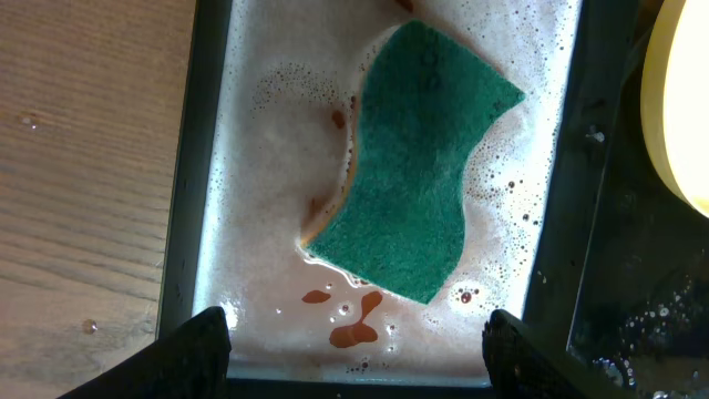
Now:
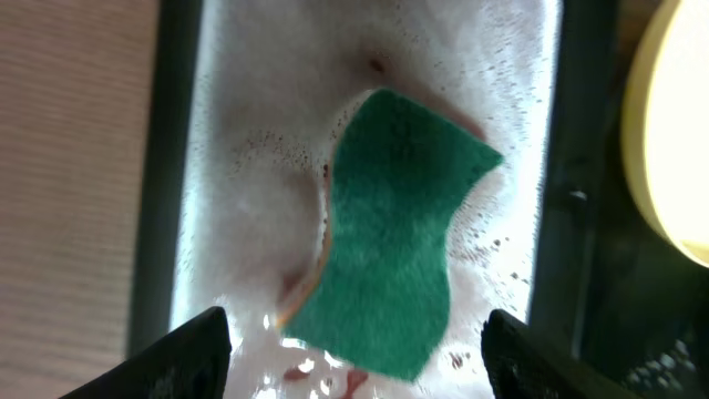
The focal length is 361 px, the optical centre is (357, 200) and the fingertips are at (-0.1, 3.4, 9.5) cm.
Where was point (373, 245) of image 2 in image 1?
[397, 171]
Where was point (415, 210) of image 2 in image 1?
[439, 139]
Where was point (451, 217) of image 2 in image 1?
[470, 153]
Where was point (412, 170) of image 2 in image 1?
[438, 100]
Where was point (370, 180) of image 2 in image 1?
[397, 108]
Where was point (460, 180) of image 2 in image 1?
[482, 114]
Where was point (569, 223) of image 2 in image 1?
[584, 163]
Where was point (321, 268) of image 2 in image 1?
[346, 192]
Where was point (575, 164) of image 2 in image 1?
[593, 108]
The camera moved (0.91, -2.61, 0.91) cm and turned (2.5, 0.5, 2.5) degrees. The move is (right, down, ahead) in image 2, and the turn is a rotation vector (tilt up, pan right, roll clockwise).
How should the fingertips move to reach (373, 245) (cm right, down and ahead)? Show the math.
In image 1: (397, 171)
Lens distortion: small
Without the rotation = (397, 171) rotated by (-2.5, -0.5, -2.5) degrees = (393, 185)
Disparity in y = 185 - 245 = -60 px
Pixels from centre = 185 - 200 = -15 px
Depth = (focal length * move down - pixels from centre * move ahead) / disparity = (361 * (-2.61) - (-15) * 0.91) / (-60) = (-942.21 - (-13.65)) / (-60) = -928.56 / (-60) = 15.5 cm
Right of the camera = (x - centre x) * depth / focal length = (373 - 357) * 15.5 / 361 = 0.7 cm
Down from the camera = (y - centre y) * depth / focal length = (245 - 200) * 15.5 / 361 = 1.9 cm
Offset = (right, down, depth) - fingertips = (0.7, 1.9, 15.5) - (-0.1, 3.4, 9.5) = (0.8, -1.5, 6.0) cm
Between the fingers? no
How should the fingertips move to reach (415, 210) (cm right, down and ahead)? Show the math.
In image 1: (439, 139)
Lens distortion: small
Without the rotation = (439, 139) rotated by (-2.5, -0.5, -2.5) degrees = (433, 152)
Disparity in y = 152 - 210 = -58 px
Pixels from centre = 152 - 200 = -48 px
Depth = (focal length * move down - pixels from centre * move ahead) / disparity = (361 * (-2.61) - (-48) * 0.91) / (-58) = (-942.21 - (-43.68)) / (-58) = -898.53 / (-58) = 15.5 cm
Right of the camera = (x - centre x) * depth / focal length = (415 - 357) * 15.5 / 361 = 2.5 cm
Down from the camera = (y - centre y) * depth / focal length = (210 - 200) * 15.5 / 361 = 0.4 cm
Offset = (right, down, depth) - fingertips = (2.5, 0.4, 15.5) - (-0.1, 3.4, 9.5) = (2.6, -3.0, 6.0) cm
Between the fingers? no
